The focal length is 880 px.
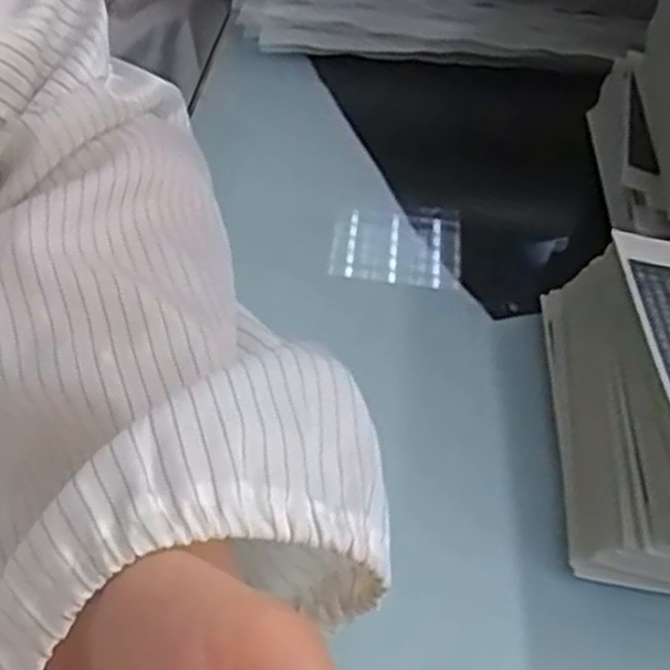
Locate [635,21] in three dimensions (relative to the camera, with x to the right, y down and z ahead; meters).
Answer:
(0.149, -0.157, 0.475)

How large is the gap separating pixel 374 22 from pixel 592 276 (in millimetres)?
232

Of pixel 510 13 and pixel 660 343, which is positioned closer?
pixel 660 343

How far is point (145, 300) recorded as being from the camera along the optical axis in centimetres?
25.9

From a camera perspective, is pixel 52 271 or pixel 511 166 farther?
pixel 511 166

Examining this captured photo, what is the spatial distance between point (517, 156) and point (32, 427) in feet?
1.15

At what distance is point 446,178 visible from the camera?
536 mm

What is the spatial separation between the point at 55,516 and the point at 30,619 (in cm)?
2.3

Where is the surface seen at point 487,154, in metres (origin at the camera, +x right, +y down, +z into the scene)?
(0.083, -0.100, 0.513)

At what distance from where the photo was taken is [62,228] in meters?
0.26

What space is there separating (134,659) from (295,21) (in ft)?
1.32

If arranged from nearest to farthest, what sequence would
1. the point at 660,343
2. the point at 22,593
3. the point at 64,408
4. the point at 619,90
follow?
the point at 22,593, the point at 64,408, the point at 660,343, the point at 619,90

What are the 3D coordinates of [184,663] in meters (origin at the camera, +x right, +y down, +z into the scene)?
(-0.028, 0.061, 0.157)

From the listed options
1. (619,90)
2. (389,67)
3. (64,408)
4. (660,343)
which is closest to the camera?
(64,408)

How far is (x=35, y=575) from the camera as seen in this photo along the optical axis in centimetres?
18.5

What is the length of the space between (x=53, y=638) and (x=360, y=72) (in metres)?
0.40

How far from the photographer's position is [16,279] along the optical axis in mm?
253

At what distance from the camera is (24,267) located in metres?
0.26

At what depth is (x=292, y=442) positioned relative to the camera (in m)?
0.21

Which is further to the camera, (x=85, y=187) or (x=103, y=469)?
(x=85, y=187)

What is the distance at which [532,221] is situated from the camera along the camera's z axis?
54.2 cm

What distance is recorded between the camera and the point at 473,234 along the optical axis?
22.82 inches

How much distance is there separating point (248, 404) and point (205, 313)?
5.6cm
